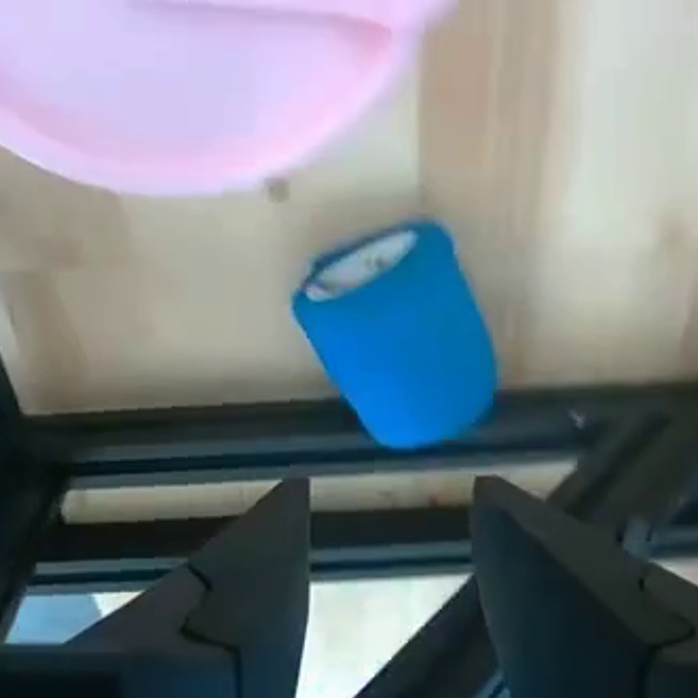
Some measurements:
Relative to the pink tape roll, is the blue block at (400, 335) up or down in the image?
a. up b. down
b

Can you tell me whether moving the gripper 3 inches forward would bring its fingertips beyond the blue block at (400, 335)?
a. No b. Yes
a

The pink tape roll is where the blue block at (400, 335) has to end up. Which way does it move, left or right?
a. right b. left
b

